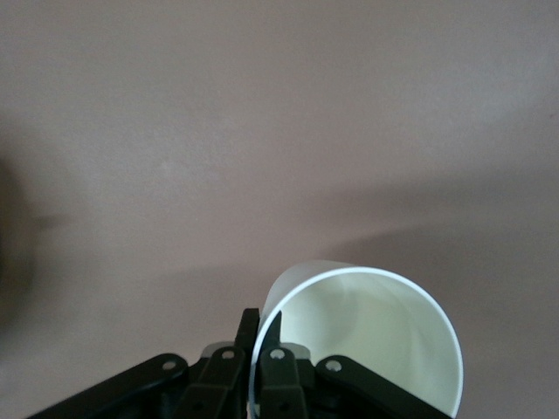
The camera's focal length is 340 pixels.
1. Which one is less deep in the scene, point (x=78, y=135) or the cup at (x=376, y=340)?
the cup at (x=376, y=340)
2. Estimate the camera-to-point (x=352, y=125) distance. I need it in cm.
29.8cm
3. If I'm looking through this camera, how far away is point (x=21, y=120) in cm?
30.3cm
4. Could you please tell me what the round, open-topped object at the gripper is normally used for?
Holding drinks
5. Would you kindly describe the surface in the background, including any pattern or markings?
It is a plain greyish-beige surface with soft shadows and no clear pattern.
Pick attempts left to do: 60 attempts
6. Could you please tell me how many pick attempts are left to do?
There are 60 attempts left to do.
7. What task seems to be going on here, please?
The gripper seems to be picking up or holding a white cup by its rim.
